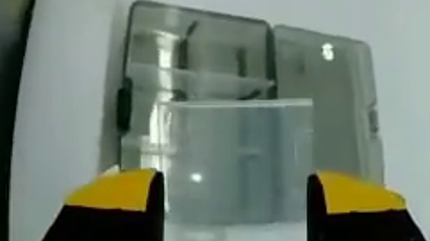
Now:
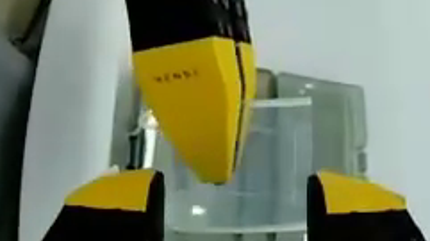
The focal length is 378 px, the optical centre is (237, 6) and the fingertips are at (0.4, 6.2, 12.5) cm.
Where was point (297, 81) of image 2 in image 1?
[295, 33]
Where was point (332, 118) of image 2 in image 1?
[337, 75]
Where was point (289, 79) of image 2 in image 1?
[287, 30]
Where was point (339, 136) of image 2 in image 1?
[348, 90]
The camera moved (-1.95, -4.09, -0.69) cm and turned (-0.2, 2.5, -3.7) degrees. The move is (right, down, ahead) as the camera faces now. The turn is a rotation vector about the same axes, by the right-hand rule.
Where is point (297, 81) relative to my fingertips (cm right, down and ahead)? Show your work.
Match in image 1: (295, 33)
Lens distortion: small
With the camera's turn undone = (295, 33) rotated by (0.2, -2.5, 3.7) degrees = (276, 35)
Parallax in y = 35 - 81 = -46 px
Pixels from centre = 35 - 6 = 29 px
Depth = (focal length · move down - pixels from centre · move ahead) / parallax = (378 · (-4.09) - 29 · (-0.69)) / (-46) = (-1546.02 - (-20.01)) / (-46) = -1526.01 / (-46) = 33.2 cm
Right of the camera ≈ 5.4 cm
Down from the camera ≈ 6.8 cm
Offset = (right, down, depth) - fingertips = (5.4, 6.8, 33.2) - (0.4, 6.2, 12.5) = (5.0, 0.6, 20.7) cm
Between the fingers? no
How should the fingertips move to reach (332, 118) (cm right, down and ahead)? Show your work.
Match in image 1: (337, 75)
Lens distortion: too large to triangulate
Depth ≈ 35.1 cm
Right of the camera ≈ 9.4 cm
Down from the camera ≈ 11.0 cm
Offset = (right, down, depth) - fingertips = (9.4, 11.0, 35.1) - (0.4, 6.2, 12.5) = (9.0, 4.8, 22.6) cm
Between the fingers? no
